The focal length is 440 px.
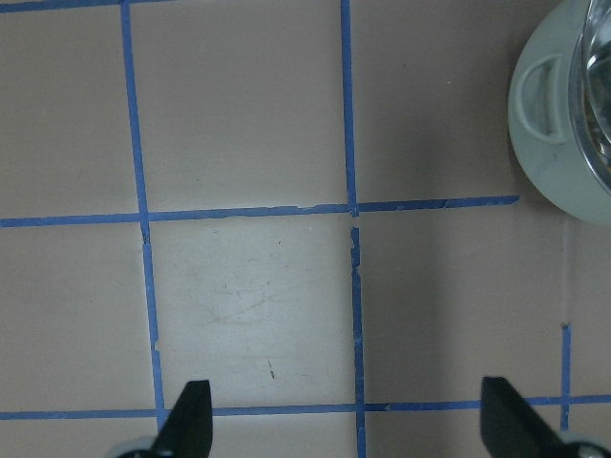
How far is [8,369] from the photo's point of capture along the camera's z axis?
535 millimetres

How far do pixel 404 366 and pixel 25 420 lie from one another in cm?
46.9

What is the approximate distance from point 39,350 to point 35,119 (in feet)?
0.90

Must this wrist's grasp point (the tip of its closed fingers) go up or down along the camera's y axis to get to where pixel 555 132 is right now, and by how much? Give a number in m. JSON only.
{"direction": "up", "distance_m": 0.142}

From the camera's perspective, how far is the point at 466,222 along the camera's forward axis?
49.7 centimetres

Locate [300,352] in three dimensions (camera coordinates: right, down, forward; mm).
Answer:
(-11, 147, 520)

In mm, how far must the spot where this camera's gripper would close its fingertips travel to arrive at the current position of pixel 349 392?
391

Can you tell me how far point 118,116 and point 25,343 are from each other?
29.6 cm

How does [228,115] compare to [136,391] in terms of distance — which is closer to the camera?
[228,115]

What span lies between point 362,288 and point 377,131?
0.18 metres

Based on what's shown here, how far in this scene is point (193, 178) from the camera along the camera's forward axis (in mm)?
501

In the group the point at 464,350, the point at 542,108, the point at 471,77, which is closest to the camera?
the point at 542,108

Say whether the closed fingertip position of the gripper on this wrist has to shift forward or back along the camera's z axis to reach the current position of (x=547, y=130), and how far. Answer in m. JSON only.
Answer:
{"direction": "forward", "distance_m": 0.230}

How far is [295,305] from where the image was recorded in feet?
1.68

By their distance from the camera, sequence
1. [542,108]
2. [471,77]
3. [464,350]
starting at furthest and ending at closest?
[464,350] > [471,77] > [542,108]

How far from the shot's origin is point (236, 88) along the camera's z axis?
0.49m

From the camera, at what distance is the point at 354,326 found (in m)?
0.51

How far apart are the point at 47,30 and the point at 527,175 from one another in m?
0.54

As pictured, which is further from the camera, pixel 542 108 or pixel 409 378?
pixel 409 378

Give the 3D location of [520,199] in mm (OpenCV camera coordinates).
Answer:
(235, -31, 492)

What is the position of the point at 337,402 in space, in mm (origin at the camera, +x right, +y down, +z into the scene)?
(33, 208, 527)

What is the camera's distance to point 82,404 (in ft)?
1.76

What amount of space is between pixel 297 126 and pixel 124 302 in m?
0.29

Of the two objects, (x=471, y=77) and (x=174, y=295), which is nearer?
(x=471, y=77)

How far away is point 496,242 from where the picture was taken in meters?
0.50

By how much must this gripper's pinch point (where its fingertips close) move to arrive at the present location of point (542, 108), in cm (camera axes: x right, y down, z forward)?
(19.5, -16.5, 23.2)

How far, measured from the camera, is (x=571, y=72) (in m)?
0.36
